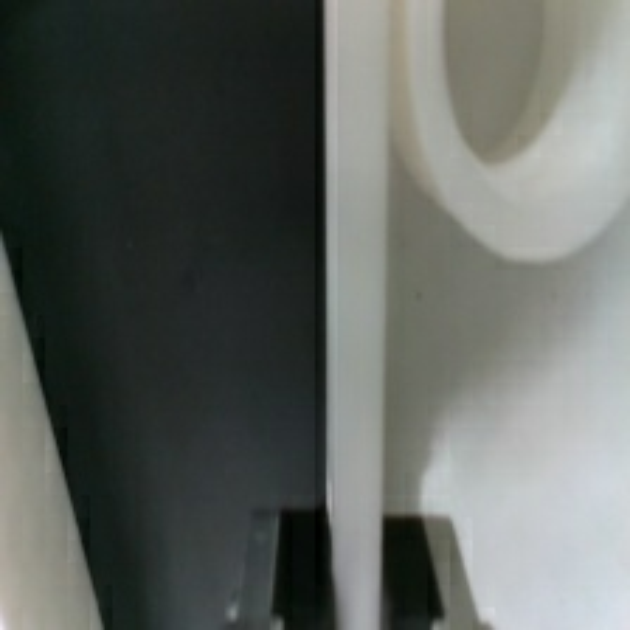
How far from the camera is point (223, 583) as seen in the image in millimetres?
143

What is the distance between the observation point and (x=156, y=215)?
0.13 m

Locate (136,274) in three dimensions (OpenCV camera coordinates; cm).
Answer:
(-5.4, -0.6, 13.2)

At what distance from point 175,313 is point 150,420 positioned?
23mm

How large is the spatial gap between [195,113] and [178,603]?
9.0cm

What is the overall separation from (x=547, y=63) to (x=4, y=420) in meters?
0.17

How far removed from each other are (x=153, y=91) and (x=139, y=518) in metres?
0.08

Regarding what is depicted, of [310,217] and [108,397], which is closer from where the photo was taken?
[310,217]

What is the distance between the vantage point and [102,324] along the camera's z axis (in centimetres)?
13.7

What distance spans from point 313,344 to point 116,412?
0.215 ft

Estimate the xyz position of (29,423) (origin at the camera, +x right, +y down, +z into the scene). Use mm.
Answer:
(-96, 21, 147)

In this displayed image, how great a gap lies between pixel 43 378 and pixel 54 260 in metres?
0.03

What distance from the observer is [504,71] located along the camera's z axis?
11.2 centimetres

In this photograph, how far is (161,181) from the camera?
0.13 m

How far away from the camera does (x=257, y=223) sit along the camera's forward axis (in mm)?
123

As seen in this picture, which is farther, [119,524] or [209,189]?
[119,524]

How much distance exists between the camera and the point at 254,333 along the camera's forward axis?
12.9 cm

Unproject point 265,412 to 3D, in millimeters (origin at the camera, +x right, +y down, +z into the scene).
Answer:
(-16, 17, 132)

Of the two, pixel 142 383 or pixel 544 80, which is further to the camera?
pixel 142 383

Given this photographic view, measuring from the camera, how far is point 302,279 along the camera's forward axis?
12.4 centimetres

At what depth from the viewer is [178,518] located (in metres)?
0.14
